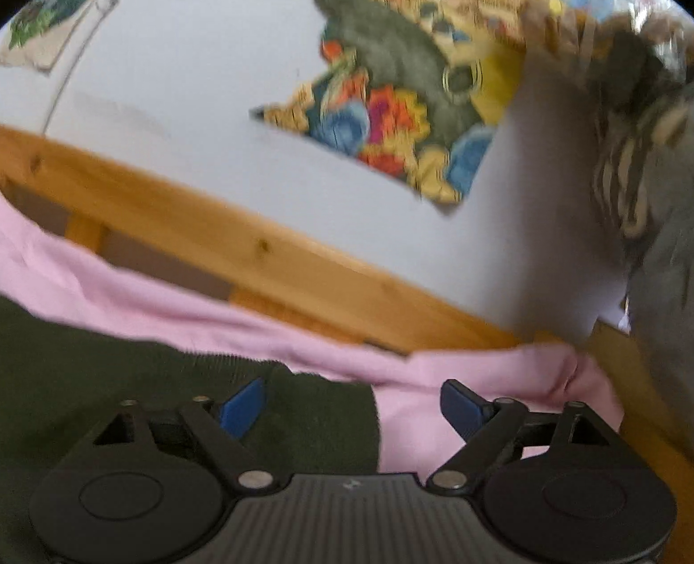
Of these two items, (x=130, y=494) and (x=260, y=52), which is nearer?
(x=130, y=494)

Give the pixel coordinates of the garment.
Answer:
[104,351]

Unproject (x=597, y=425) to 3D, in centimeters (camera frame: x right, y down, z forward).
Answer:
(6.9, 3.8, 6.5)

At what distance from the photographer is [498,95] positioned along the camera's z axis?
1.054 feet

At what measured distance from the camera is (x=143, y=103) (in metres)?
0.271

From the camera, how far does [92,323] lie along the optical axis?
21.1 cm

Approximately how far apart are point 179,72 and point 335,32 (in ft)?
0.560

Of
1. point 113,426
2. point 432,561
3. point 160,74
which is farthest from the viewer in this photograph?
point 160,74

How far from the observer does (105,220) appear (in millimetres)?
254

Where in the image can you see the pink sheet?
[439,396]

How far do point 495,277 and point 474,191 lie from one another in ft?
0.404

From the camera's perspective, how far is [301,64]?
290 millimetres

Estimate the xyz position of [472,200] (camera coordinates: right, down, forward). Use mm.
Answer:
(150, -100, 371)

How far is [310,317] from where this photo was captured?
0.318m

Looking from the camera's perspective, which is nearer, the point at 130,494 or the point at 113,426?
the point at 130,494

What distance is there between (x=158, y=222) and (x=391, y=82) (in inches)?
10.81

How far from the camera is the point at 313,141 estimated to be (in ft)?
1.059

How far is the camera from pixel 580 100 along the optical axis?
32.2 cm

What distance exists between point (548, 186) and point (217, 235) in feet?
1.341
